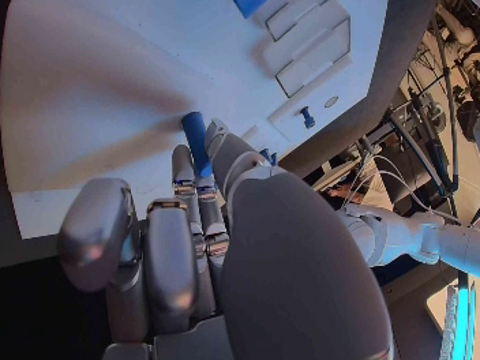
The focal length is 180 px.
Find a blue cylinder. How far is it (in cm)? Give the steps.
Pixel: (194, 124)
Opposite edges: (190, 114), (205, 174)
Size in the image = sqrt((205 - 190)^2 + (174 - 114)^2) = 62 px
Actual size: about 4.0 cm
Distance = focal length * actual size / size in the image = 180 * 4.0 / 62 = 11.6 cm
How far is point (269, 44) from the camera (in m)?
0.116
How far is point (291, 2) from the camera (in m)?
0.080
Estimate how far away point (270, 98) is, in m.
0.178
